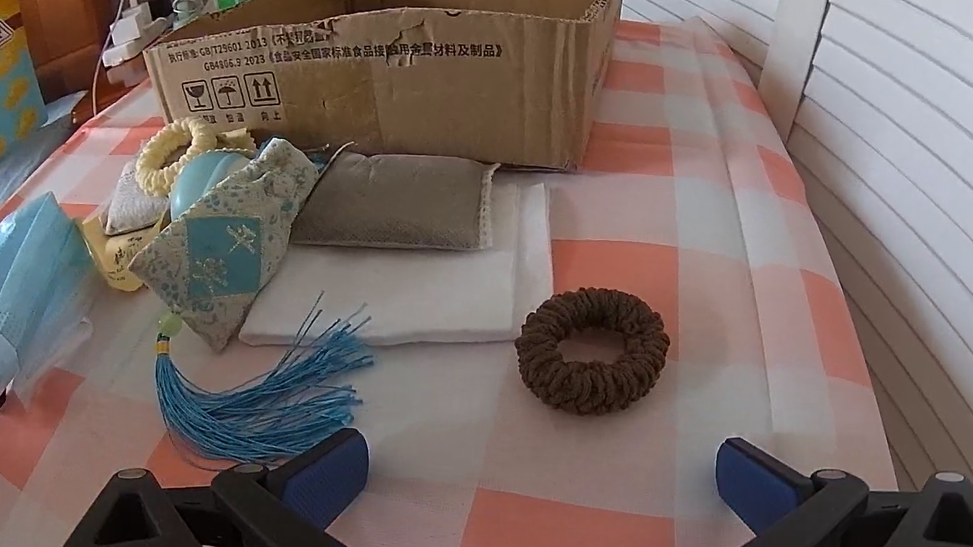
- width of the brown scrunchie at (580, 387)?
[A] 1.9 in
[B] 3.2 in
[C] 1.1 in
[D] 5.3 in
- A
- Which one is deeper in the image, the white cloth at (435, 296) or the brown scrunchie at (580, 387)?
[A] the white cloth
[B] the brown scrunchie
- A
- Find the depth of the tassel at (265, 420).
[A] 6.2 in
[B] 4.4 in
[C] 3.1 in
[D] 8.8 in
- A
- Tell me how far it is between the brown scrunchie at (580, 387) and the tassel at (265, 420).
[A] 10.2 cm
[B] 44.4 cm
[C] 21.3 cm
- A
